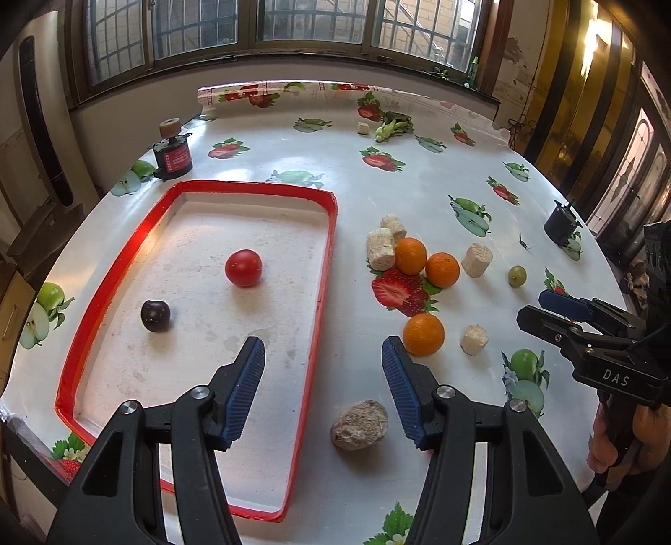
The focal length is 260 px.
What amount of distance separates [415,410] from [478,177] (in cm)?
51.5

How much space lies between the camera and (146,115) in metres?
1.075

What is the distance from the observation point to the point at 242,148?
0.400 metres

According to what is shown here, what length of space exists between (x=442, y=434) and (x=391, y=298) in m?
0.179

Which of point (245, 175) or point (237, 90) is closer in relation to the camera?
point (245, 175)

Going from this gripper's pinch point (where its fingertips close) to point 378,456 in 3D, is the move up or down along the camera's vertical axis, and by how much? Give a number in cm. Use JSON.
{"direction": "down", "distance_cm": 9.4}

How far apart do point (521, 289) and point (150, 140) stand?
1.872 m

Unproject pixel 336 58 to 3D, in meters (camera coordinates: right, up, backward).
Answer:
(0.070, 1.052, -0.931)

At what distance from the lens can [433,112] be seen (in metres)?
0.539

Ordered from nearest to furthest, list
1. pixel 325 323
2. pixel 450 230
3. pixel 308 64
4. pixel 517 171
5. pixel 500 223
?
1. pixel 325 323
2. pixel 450 230
3. pixel 500 223
4. pixel 517 171
5. pixel 308 64

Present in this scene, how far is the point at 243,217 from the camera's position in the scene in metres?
0.281

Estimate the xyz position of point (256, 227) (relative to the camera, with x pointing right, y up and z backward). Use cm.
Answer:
(-7.1, 5.1, -27.2)

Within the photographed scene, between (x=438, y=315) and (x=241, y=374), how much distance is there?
0.195m

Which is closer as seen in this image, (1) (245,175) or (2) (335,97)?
(1) (245,175)

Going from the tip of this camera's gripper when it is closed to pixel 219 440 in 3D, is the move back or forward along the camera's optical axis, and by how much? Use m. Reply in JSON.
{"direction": "back", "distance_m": 0.069}

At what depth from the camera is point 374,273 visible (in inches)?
9.83

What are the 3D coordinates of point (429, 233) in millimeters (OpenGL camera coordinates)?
(131, 51, -294)

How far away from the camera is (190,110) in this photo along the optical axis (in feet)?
3.638

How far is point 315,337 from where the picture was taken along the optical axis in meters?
0.175

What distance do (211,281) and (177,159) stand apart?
9.26 inches

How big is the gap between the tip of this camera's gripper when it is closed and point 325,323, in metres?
0.082

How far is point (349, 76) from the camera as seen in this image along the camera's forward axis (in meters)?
1.003

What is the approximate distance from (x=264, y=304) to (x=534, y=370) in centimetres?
28.4

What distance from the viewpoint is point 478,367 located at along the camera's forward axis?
19.2 centimetres

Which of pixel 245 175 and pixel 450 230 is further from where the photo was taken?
pixel 245 175

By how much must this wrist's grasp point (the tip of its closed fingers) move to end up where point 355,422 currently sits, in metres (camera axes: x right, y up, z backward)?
(0.021, -0.057, -0.011)

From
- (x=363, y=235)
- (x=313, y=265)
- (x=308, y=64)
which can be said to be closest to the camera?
(x=313, y=265)
